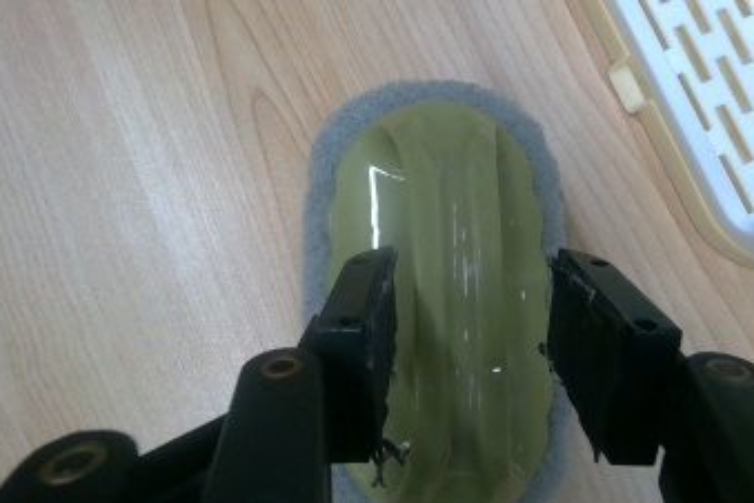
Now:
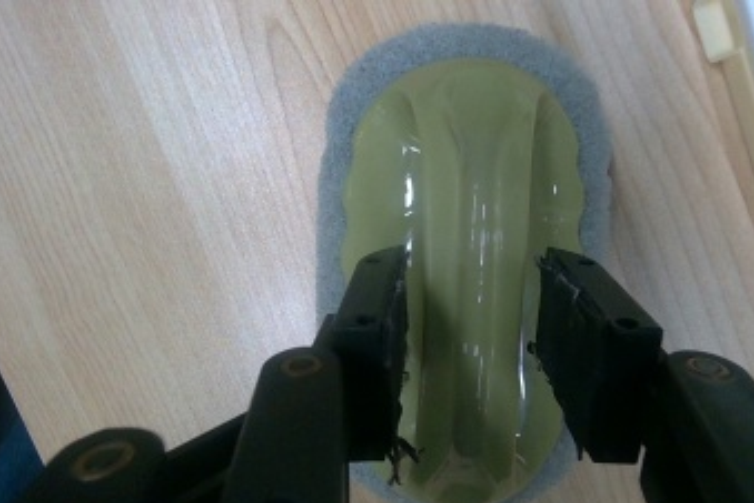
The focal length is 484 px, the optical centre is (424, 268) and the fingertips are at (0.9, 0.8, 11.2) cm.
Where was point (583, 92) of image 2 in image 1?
[530, 131]
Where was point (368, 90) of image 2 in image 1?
[346, 134]
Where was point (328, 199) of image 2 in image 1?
[312, 230]
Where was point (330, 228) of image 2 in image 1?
[314, 257]
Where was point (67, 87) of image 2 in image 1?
[59, 150]
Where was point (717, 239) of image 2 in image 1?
[660, 258]
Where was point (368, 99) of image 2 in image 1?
[347, 141]
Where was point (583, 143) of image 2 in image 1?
[536, 172]
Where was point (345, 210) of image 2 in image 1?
[329, 239]
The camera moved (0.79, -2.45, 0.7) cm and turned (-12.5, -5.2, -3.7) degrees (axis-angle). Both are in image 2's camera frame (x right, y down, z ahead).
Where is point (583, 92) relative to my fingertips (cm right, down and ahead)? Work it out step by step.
Match in image 1: (530, 131)
Lens distortion: small
With the camera's turn undone = (530, 131) rotated by (12.5, 5.2, 3.7) degrees = (603, 12)
Disparity in y = 12 - 92 = -80 px
Pixels from centre = 12 - 268 = -256 px
Depth = (focal length * move down - pixels from centre * move ahead) / disparity = (484 * (-2.45) - (-256) * 0.7) / (-80) = (-1185.8 - (-179.2)) / (-80) = -1006.6 / (-80) = 12.6 cm
Right of the camera = (x - centre x) * depth / focal length = (583 - 424) * 12.6 / 484 = 4.1 cm
Down from the camera = (y - centre y) * depth / focal length = (92 - 268) * 12.6 / 484 = -4.6 cm
From the fingertips = (right, down, depth) - fingertips = (4.1, -4.6, 12.6) - (0.9, 0.8, 11.2) = (3.2, -5.4, 1.4) cm
Between the fingers? no
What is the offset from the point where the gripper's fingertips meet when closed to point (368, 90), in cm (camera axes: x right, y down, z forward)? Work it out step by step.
Match in image 1: (346, 134)
Lens distortion: small
With the camera's turn undone = (346, 134) rotated by (12.5, 5.2, 3.7) degrees = (399, 9)
Disparity in y = 9 - 90 = -81 px
Pixels from centre = 9 - 268 = -259 px
Depth = (focal length * move down - pixels from centre * move ahead) / disparity = (484 * (-2.45) - (-259) * 0.7) / (-81) = (-1185.8 - (-181.3)) / (-81) = -1004.5 / (-81) = 12.4 cm
Right of the camera = (x - centre x) * depth / focal length = (368 - 424) * 12.4 / 484 = -1.4 cm
Down from the camera = (y - centre y) * depth / focal length = (90 - 268) * 12.4 / 484 = -4.6 cm
From the fingertips = (right, down, depth) - fingertips = (-1.4, -4.6, 12.4) - (0.9, 0.8, 11.2) = (-2.3, -5.4, 1.2) cm
Between the fingers? no
